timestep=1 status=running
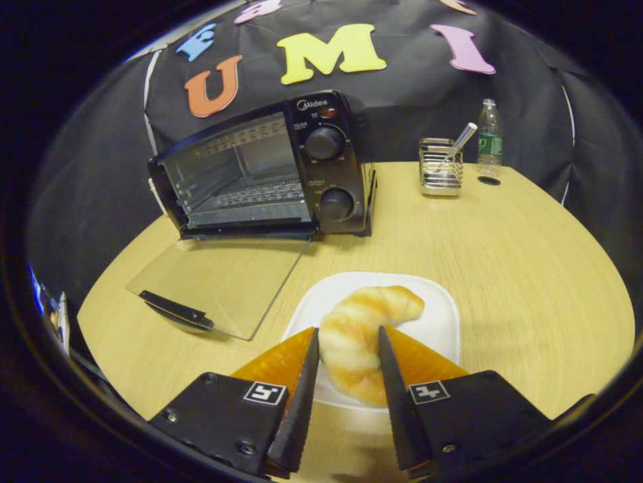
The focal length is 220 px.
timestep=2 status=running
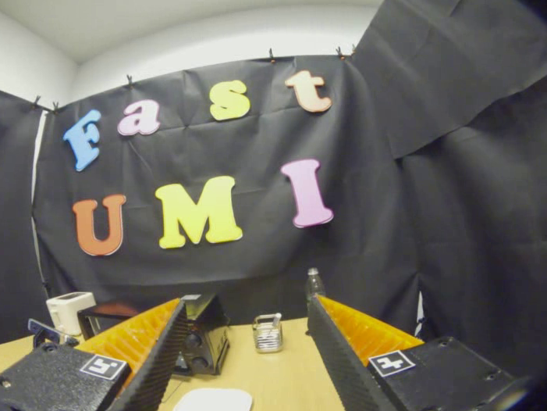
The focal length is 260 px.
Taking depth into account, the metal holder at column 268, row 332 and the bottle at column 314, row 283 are 229 mm apart.
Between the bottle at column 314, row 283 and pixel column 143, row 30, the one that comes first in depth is the bottle at column 314, row 283.
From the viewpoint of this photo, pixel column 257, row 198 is 1046 mm away.
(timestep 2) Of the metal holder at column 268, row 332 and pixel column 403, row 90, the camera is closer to the metal holder at column 268, row 332.
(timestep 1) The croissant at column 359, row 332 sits 124 mm from the camera.
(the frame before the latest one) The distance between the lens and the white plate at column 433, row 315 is 157 mm.
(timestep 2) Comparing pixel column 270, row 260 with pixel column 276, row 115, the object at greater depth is pixel column 276, row 115.
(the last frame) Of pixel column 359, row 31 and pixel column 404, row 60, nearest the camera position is pixel column 404, row 60.
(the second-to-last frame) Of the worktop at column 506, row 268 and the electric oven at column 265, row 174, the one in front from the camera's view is the worktop.
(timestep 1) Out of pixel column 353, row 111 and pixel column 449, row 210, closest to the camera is pixel column 353, row 111.
